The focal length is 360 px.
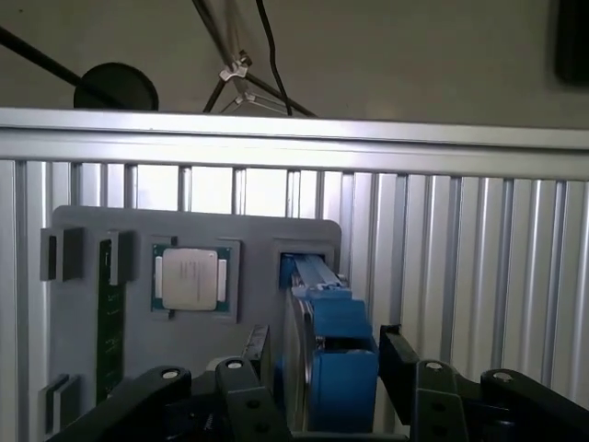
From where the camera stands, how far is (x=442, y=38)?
3.542ft

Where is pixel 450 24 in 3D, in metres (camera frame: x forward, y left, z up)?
(1.078, -0.466, 0.600)

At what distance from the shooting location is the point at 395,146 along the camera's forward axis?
0.874 ft

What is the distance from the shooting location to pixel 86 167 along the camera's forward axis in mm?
260

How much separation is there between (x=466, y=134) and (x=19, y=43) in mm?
811

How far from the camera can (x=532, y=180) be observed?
0.881ft

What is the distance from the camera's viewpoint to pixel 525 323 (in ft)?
0.895

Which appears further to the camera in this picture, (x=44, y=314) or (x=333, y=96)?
(x=333, y=96)

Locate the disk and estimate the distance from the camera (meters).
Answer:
(336, 318), 0.115 meters

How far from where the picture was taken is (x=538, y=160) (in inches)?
10.55

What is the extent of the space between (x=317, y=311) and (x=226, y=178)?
6.64 inches

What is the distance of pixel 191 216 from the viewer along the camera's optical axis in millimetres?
257

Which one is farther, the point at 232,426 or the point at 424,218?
the point at 424,218

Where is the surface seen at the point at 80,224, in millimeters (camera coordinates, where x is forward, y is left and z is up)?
(253, 153, -1)

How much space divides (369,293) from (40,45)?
1.268 m

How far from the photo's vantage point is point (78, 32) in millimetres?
1051

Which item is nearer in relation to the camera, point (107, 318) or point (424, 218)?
point (107, 318)

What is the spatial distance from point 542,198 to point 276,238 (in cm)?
20.2
